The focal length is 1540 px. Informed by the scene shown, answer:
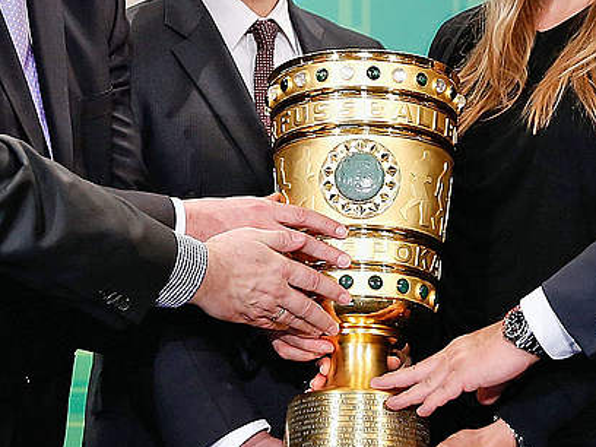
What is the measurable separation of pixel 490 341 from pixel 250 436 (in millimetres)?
422

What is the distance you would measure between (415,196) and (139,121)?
1.75ft

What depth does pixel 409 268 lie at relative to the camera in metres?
2.39

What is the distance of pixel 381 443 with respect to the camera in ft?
7.55

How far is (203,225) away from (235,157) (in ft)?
0.83

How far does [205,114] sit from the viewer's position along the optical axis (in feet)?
8.65

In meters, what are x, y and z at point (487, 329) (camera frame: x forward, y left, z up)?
(2.35, -0.29, -0.16)

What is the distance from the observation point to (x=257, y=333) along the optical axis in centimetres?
257

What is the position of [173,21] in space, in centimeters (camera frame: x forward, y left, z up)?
(270, 22, 36)

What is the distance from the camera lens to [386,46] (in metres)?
3.75

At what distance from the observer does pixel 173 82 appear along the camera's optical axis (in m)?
2.65

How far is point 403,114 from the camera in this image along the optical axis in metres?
2.39

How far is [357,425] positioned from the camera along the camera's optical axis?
2.32m

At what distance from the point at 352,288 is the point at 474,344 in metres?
0.21

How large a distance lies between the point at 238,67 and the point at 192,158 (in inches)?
7.9

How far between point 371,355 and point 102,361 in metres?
0.48

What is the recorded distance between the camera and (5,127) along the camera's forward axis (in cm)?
233

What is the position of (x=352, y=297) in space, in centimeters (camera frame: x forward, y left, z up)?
(238, -8, -11)
